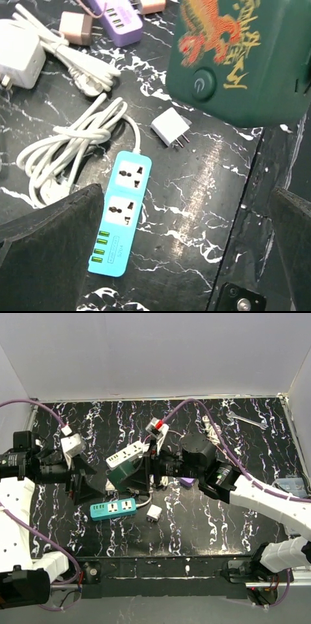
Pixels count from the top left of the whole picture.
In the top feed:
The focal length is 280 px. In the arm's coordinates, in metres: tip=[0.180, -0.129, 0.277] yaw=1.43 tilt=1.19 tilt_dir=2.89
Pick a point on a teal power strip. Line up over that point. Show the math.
Teal power strip: at (118, 220)
Spot straight below the gripper: (137, 222)
Offset right in the picture ≈ -0.025 m
Offset up in the picture ≈ 0.003 m
Picture right, in the arm's axes = (cos(yaw), sin(yaw)) = (cos(1.43), sin(1.43)) = (0.140, 0.990)
Picture up, in the arm's axes = (-sin(yaw), cos(yaw)) = (-0.990, 0.140)
Move = offset right · picture right + offset up · picture up = -0.025 · (0.140, 0.990) + 0.003 · (-0.990, 0.140) = (-0.006, -0.024) m
Goal = tip + move = (0.180, -0.129) + (-0.006, -0.024) = (0.174, -0.153) m
Distance to move = √((-0.006)² + (-0.024)²) = 0.025 m
Already lined up (within 0.02 m)? 0.025 ≥ 0.02, so no
